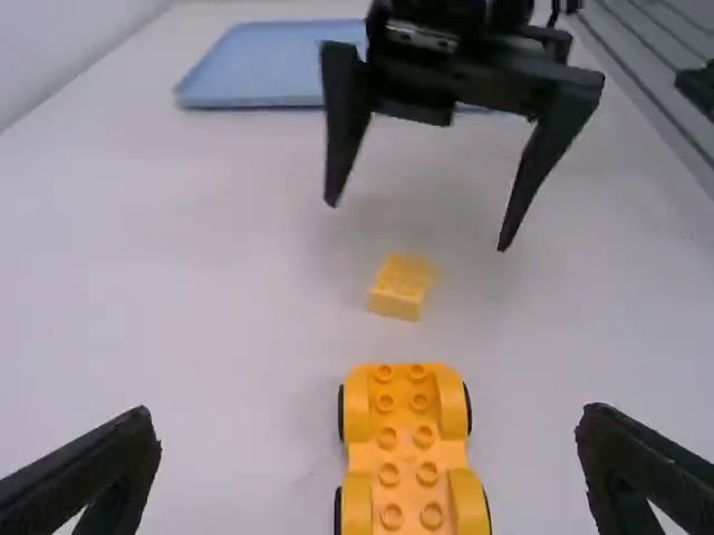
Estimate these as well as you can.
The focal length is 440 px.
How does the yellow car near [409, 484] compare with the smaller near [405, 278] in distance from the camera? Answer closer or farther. Closer.
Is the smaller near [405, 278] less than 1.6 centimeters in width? No.
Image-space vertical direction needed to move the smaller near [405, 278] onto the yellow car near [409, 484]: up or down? Down.
